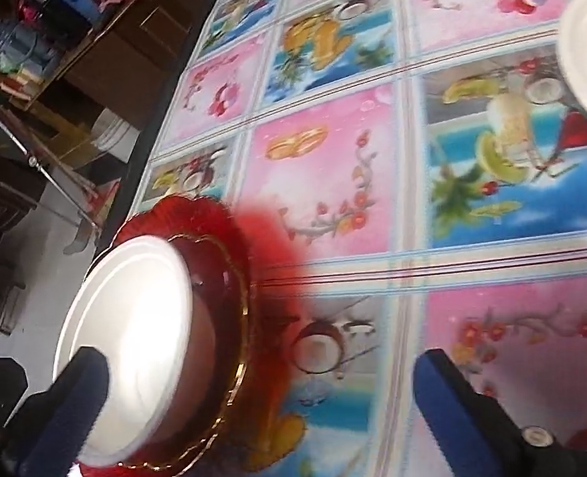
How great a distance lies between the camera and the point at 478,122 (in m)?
0.220

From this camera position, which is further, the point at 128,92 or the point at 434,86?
the point at 128,92

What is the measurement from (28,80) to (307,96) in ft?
6.275

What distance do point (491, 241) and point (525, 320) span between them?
0.144ft

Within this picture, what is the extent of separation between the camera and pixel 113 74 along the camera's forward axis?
147.8 centimetres

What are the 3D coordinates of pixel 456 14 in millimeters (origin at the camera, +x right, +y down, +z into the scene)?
(128, -169, 264)

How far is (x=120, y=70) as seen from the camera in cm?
146.0

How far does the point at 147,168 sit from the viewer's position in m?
0.434

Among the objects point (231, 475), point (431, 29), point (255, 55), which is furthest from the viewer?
point (255, 55)

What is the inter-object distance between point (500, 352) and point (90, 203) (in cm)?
238.9

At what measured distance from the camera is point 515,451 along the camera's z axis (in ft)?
0.231

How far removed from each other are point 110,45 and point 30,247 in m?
2.330

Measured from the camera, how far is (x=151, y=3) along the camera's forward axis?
4.178 feet

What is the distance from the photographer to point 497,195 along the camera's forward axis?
7.72 inches

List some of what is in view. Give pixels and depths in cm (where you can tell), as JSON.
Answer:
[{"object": "white plate", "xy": [134, 345], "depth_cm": 27.3}, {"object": "red plate", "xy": [228, 312]}, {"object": "bright patterned cloth", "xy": [549, 352], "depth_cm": 15.0}]

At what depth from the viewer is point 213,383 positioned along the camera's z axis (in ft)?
0.717

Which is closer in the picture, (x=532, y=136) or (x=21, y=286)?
(x=532, y=136)

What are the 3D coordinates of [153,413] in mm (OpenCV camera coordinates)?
(-64, 81, 171)
